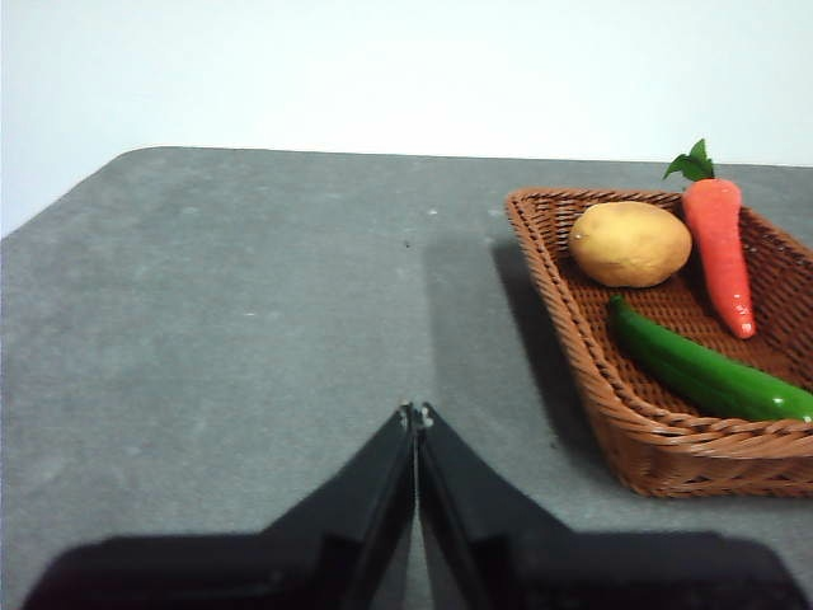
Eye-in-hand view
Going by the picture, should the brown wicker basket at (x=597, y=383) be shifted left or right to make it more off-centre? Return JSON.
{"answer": "right"}
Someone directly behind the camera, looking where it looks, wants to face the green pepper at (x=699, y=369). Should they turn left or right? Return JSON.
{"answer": "right"}
